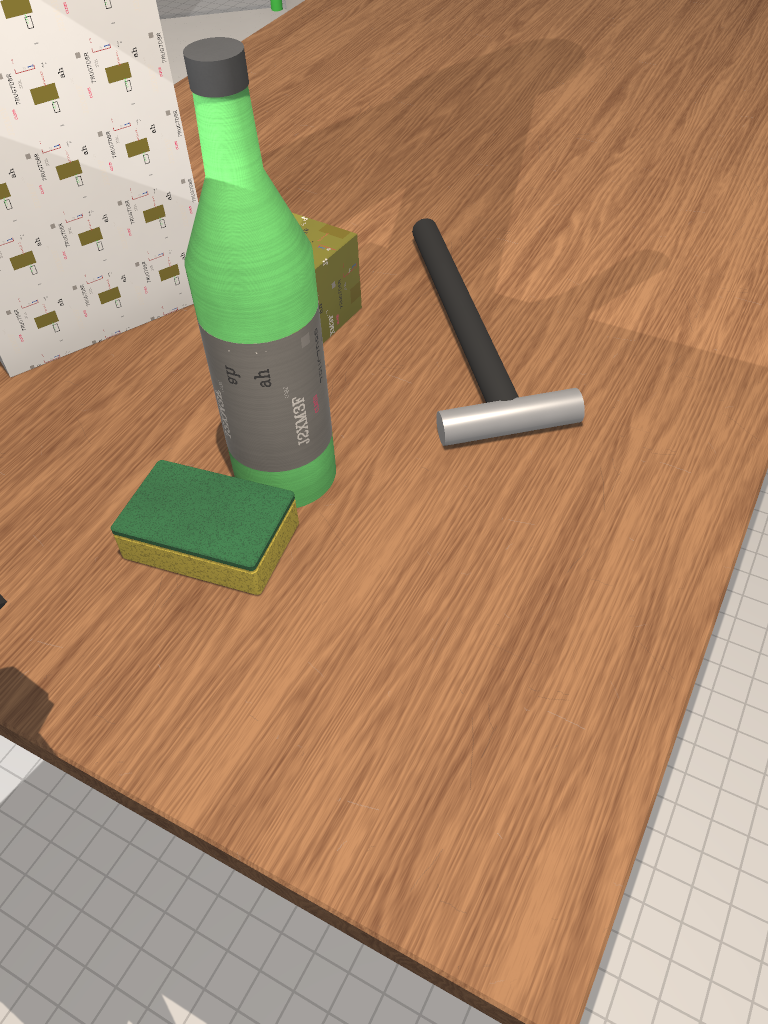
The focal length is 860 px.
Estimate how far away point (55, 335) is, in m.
0.73
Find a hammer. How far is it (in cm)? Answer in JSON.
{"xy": [485, 363], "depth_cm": 68.9}
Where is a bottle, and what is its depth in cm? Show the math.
Position in the image: (255, 292)
Edges: (221, 37), (277, 487)
Apparent span = √((277 - 221)² + (487 - 37)²) = 453 px
Physical span ≈ 28.1 cm
Depth = focal length × physical span / apparent span = 860 × 28.1 / 453 = 53.3 cm
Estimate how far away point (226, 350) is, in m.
0.52
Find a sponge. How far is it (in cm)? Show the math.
Position in the image: (207, 526)
Edges: (128, 502), (285, 546)
Apparent span = √((285 - 128)² + (546 - 502)²) = 163 px
Physical span ≈ 11.2 cm
Depth = focal length × physical span / apparent span = 860 × 11.2 / 163 = 59.1 cm
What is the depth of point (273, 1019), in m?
1.08
